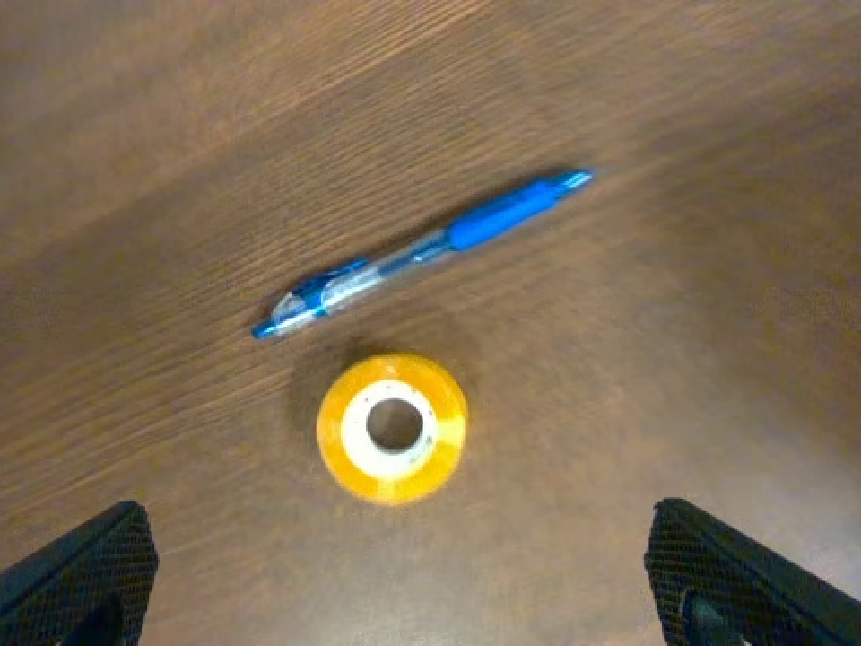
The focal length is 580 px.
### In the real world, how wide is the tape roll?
5.4 cm

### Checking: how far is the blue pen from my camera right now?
22.9 cm

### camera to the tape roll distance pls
21.8 cm

